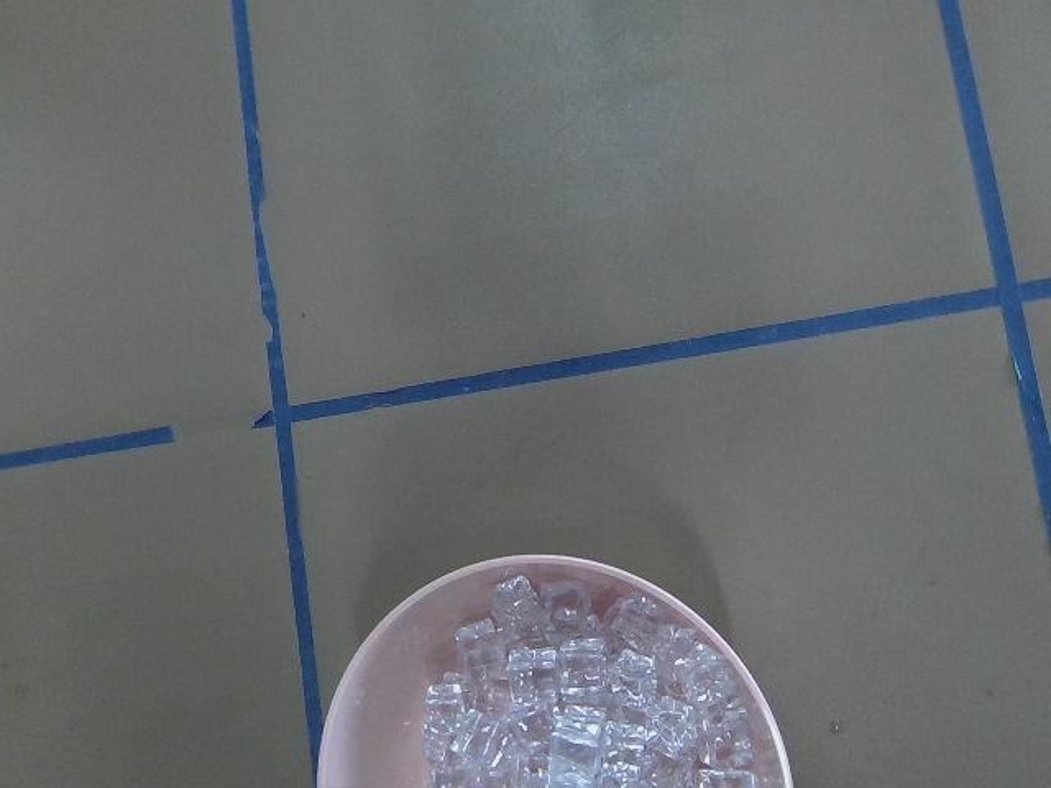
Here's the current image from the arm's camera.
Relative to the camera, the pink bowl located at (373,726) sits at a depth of 0.36 meters.
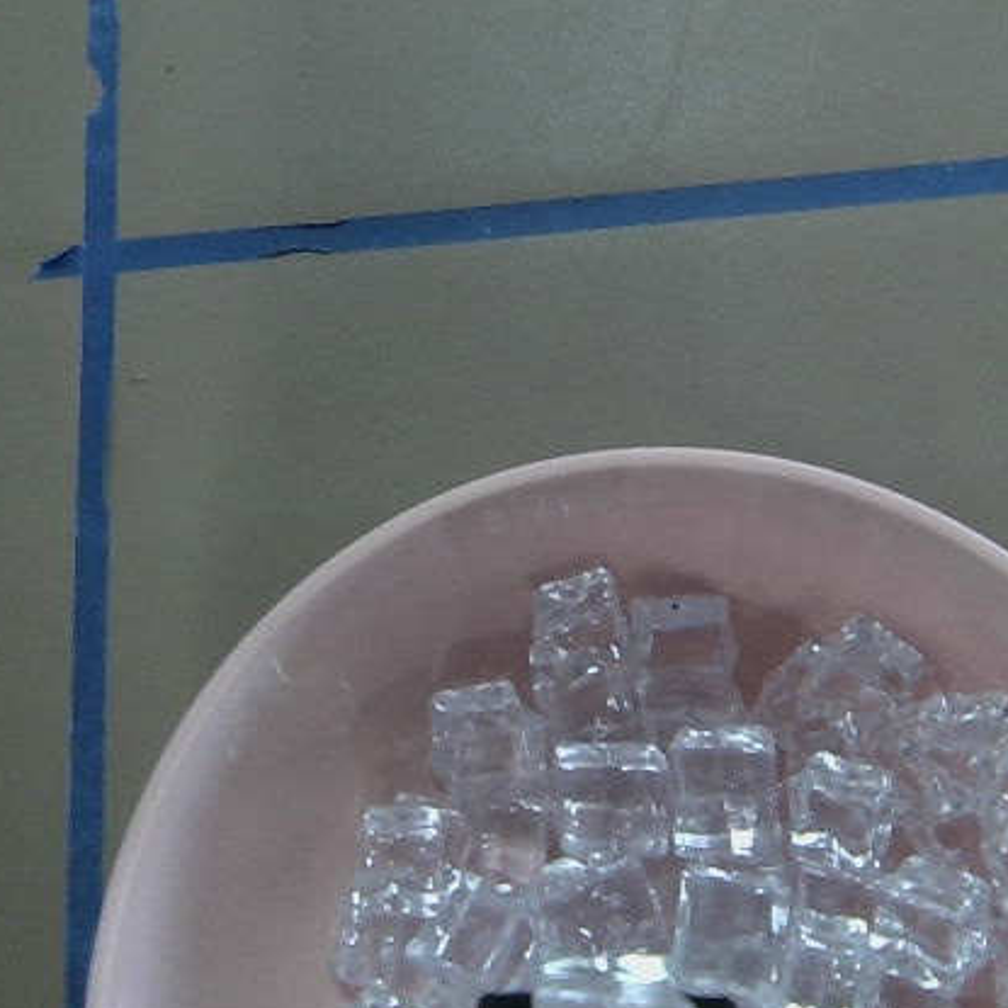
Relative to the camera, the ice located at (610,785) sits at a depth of 0.25 meters.
